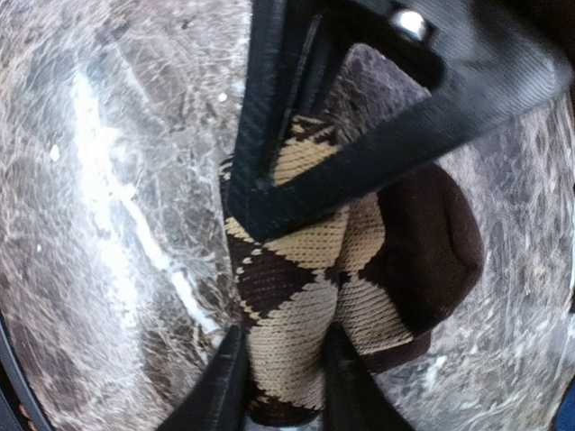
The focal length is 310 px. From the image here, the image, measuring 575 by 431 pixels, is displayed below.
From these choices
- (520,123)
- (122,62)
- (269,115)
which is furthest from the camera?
(520,123)

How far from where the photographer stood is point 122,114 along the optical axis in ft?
0.303

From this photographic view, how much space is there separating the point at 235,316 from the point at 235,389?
0.171 feet

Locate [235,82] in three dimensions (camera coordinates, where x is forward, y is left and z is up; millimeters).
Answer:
(102, 18, 48)

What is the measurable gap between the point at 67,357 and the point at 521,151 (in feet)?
0.800

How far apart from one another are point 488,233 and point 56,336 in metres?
0.195

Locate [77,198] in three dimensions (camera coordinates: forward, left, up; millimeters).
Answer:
(88, 71, 6)

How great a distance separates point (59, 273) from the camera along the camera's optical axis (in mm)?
86

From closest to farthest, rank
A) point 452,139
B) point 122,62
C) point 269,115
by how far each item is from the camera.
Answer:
point 452,139 < point 269,115 < point 122,62

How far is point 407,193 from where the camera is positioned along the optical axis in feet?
0.324

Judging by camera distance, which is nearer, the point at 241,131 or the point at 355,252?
the point at 241,131

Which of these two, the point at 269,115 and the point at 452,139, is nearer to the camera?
the point at 452,139

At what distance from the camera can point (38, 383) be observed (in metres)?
0.081

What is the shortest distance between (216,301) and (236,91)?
7.4 cm

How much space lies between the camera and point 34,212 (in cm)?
8.4

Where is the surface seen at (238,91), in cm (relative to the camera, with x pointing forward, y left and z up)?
(10.3, 1.7, 4.4)

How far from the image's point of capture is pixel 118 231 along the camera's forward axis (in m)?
0.092

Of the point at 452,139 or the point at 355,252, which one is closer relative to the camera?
the point at 452,139

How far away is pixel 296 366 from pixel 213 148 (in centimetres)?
7.3

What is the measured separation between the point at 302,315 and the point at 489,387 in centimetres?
15.8

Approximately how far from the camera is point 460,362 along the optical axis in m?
0.131

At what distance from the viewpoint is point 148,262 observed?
95 mm

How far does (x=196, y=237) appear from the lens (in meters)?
0.099
